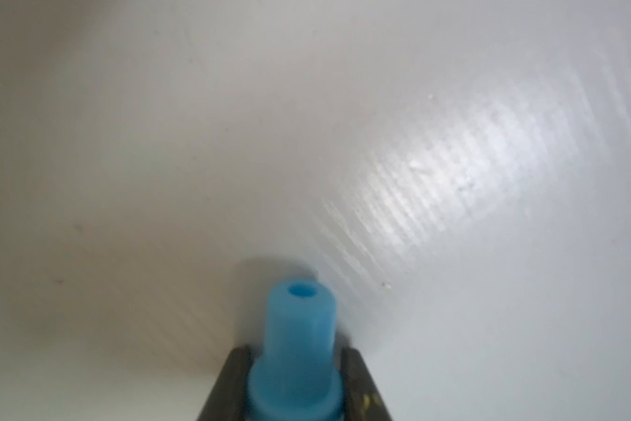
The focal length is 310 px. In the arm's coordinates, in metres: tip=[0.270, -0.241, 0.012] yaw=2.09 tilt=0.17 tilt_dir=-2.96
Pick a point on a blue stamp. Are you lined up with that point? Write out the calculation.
Blue stamp: pixel (292, 388)
Where the gripper would land: (294, 364)
Offset right in the picture ≈ -0.001 m
Offset up in the picture ≈ 0.012 m (measured parallel to the ground, though from here the point appears below the landing spot)
Picture right, in the arm's axes = (cos(yaw), sin(yaw)) = (cos(2.09), sin(2.09)) = (-0.496, 0.868)
Picture up, in the arm's axes = (-sin(yaw), cos(yaw)) = (-0.868, -0.496)
Move = offset right · picture right + offset up · picture up = -0.001 · (-0.496, 0.868) + 0.012 · (-0.868, -0.496) = (-0.010, -0.007) m
Goal = tip + move = (0.270, -0.241) + (-0.010, -0.007) = (0.260, -0.248) m
Length of the move = √((-0.010)² + (-0.007)²) = 0.012 m
Lined up (within 0.02 m)? 0.012 < 0.02, so yes
